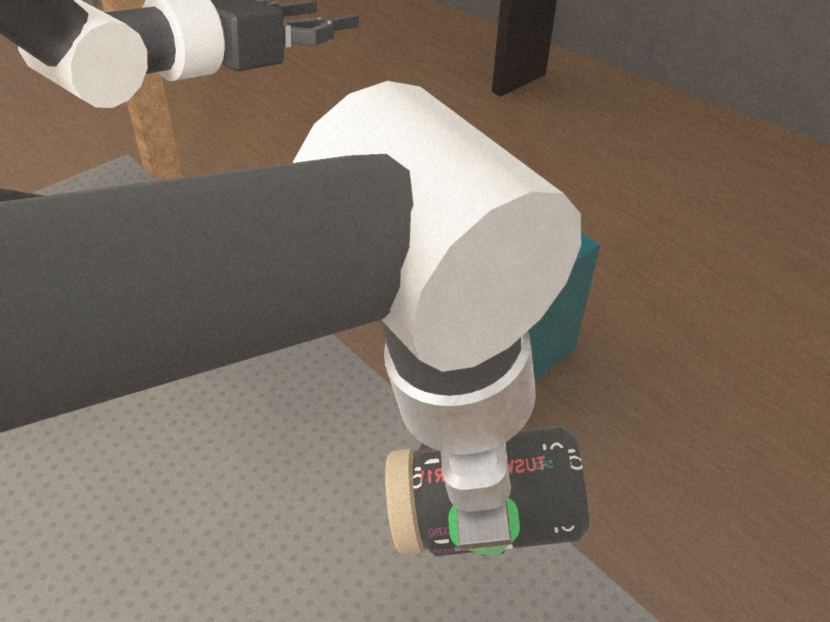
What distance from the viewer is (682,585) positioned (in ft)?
4.42

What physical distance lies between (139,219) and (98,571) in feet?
1.50

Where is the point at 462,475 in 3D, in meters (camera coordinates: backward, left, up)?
(-0.371, -0.021, -0.073)

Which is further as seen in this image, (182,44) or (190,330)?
(182,44)

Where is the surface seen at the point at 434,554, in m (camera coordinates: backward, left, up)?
(-0.450, -0.011, -0.132)

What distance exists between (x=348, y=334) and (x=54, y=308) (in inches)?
59.97

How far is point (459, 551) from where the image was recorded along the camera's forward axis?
0.45m

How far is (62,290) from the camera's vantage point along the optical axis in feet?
0.66

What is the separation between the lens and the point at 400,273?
272 mm

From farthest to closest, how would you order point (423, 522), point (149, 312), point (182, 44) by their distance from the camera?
point (182, 44)
point (423, 522)
point (149, 312)

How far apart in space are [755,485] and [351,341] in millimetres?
808

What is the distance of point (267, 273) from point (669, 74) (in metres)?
2.44

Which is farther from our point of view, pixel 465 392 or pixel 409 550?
pixel 409 550

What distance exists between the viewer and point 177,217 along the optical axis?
0.23m

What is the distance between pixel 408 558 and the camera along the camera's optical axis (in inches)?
23.97

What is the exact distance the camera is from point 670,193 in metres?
2.09

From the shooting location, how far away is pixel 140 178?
3.039 ft
